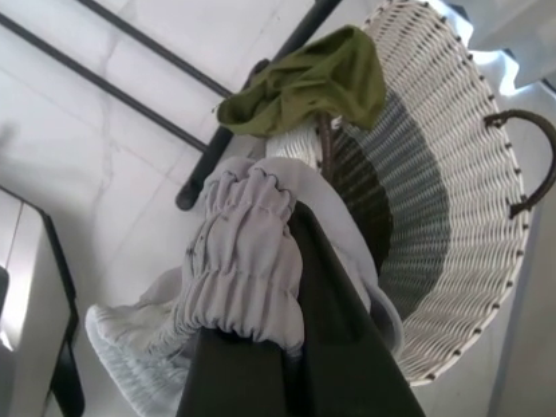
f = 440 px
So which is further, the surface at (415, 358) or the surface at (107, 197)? The surface at (107, 197).
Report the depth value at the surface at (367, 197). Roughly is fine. Around 92 centimetres.
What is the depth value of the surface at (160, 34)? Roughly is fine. Around 97 centimetres.
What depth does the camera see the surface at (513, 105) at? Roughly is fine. Around 137 centimetres.
